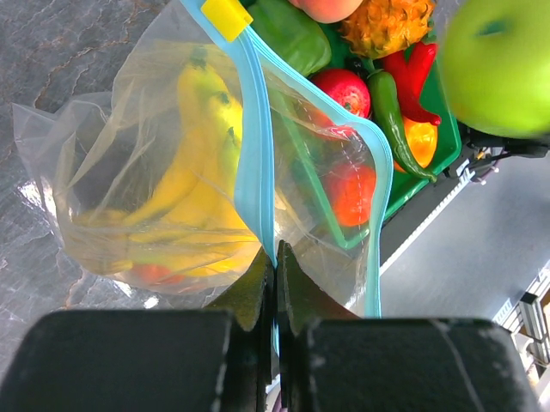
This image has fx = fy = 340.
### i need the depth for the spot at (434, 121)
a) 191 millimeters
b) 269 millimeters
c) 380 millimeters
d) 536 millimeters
c

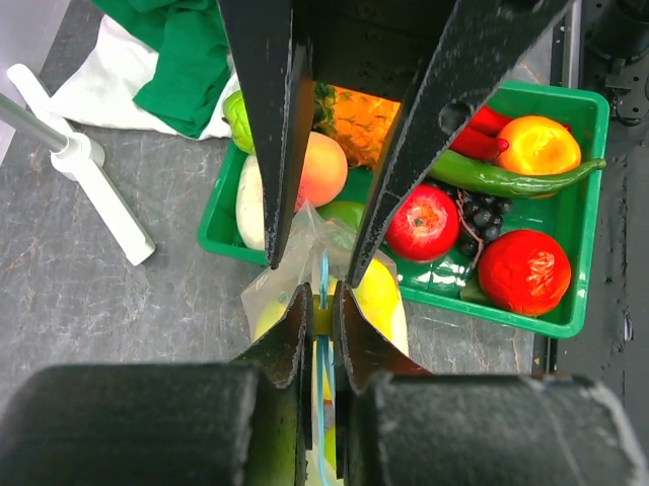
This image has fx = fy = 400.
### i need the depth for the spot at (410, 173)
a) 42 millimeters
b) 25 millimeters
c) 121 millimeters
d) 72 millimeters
c

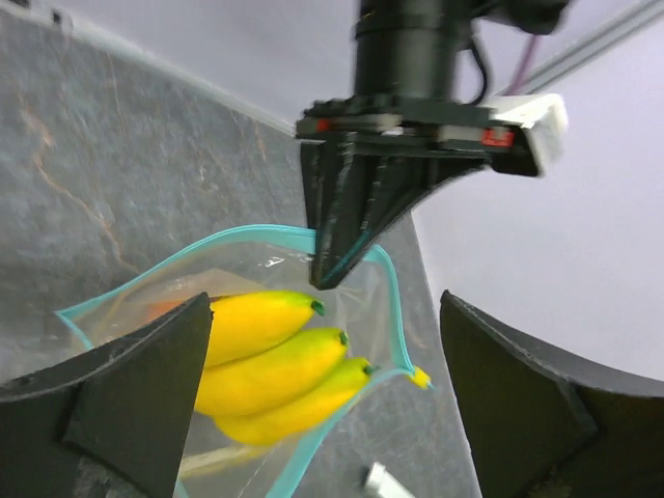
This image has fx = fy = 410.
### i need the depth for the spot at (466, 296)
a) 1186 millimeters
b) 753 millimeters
b

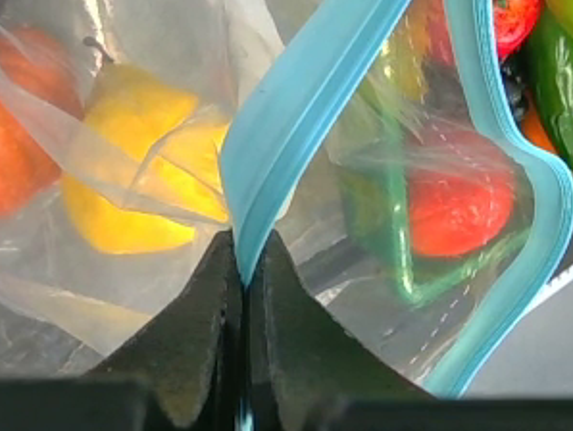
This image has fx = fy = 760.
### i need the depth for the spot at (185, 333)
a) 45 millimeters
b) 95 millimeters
b

